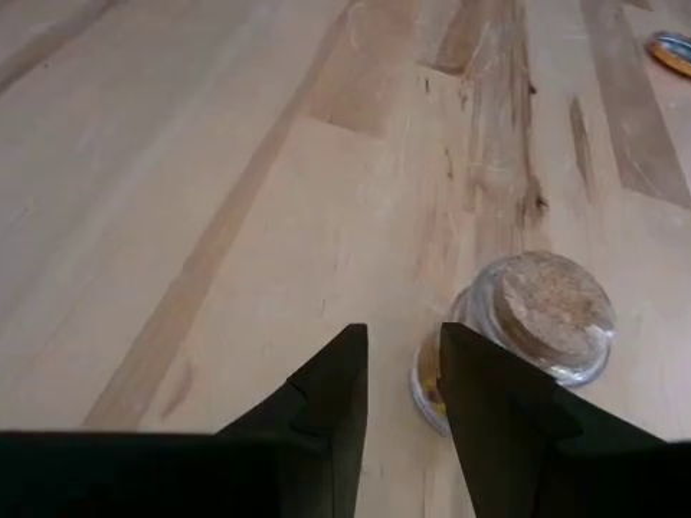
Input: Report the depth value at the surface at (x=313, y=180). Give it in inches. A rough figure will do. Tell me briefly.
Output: The depth at the surface at (x=313, y=180) is 8in.
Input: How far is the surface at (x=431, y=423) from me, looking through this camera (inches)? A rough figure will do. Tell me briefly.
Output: The camera is separated from the surface at (x=431, y=423) by 6in.
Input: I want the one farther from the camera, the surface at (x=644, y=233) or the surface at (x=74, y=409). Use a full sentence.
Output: In terms of distance to the camera, between the surface at (x=644, y=233) and the surface at (x=74, y=409) the larger belongs to the surface at (x=644, y=233).
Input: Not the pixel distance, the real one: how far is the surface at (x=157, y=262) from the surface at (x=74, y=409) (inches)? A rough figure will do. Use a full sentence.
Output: The surface at (x=157, y=262) and the surface at (x=74, y=409) sit about 2in from each other.
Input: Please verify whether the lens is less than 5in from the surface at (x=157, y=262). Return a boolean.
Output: false
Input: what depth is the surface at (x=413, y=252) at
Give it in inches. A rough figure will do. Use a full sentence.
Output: The distance between the lens and the surface at (x=413, y=252) is 8in.
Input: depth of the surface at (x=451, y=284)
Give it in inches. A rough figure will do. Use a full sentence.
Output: Along the camera's viewing axis, the surface at (x=451, y=284) is 7in out.
